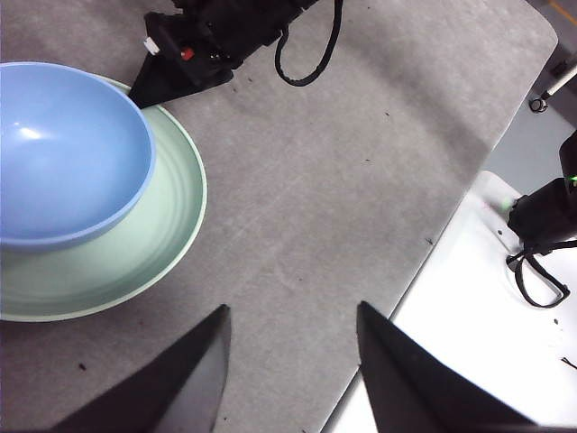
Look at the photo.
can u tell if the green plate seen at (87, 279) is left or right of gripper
My answer: left.
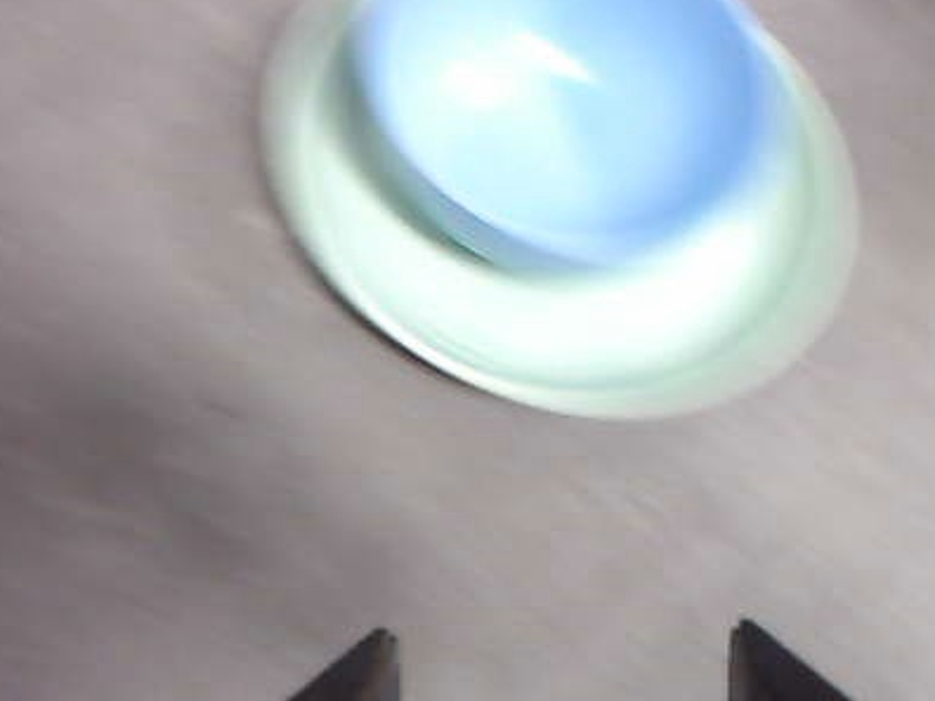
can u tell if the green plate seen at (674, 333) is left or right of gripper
My answer: right.
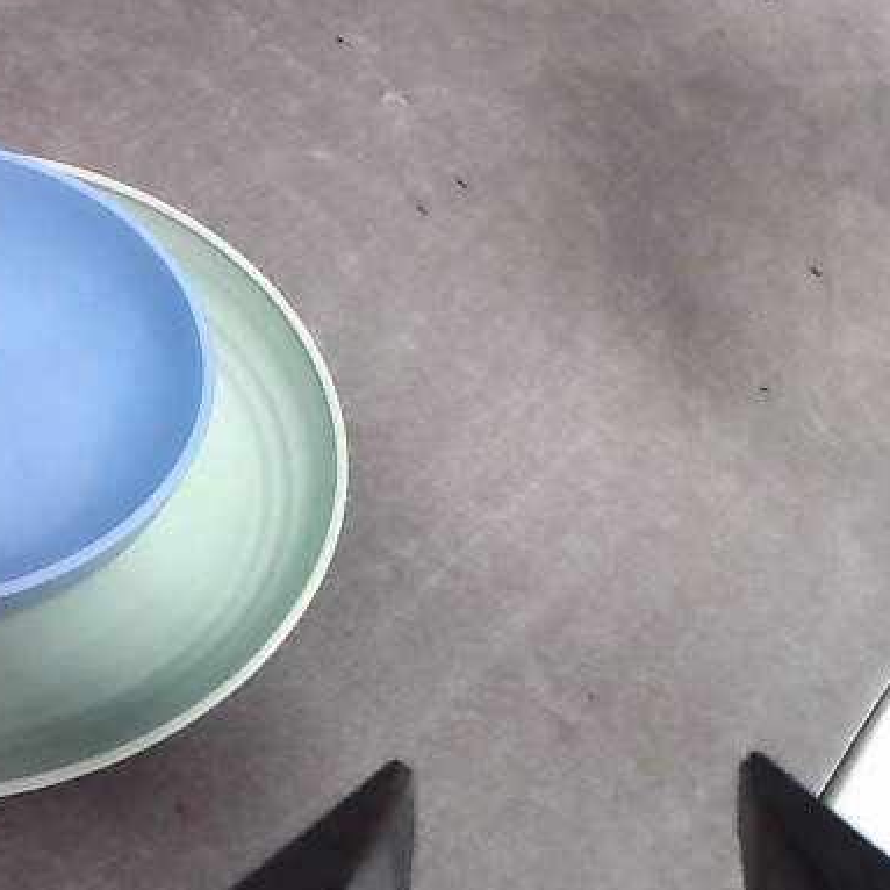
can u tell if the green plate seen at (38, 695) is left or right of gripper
My answer: left.
